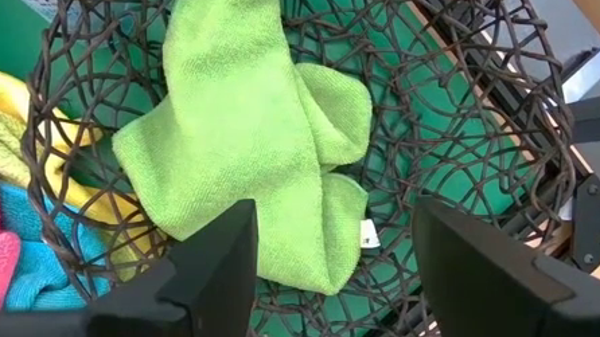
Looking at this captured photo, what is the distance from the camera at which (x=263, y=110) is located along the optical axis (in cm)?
26.1

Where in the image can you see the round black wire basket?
[467, 112]

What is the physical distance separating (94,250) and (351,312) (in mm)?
196

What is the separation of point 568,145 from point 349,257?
6.17 inches

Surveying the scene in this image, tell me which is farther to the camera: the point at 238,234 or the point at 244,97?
the point at 244,97

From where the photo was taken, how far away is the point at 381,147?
13.87 inches

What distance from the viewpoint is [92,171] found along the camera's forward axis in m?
0.30

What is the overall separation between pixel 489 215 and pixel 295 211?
19.2cm

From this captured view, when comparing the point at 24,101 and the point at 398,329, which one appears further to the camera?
the point at 398,329

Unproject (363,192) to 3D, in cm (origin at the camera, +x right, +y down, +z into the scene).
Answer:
(4.8, 1.8, 33.3)

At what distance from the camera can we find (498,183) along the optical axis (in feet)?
1.21

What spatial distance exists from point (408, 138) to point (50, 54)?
25.5 centimetres

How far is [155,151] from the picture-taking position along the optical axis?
11.21 inches

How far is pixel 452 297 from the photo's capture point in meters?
0.09

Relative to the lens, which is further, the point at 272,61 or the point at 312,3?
the point at 312,3

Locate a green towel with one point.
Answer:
(258, 138)

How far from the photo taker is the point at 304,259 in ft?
0.89

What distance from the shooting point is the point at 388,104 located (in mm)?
352

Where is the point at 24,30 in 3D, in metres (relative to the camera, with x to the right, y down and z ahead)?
(-0.206, -0.104, 0.318)
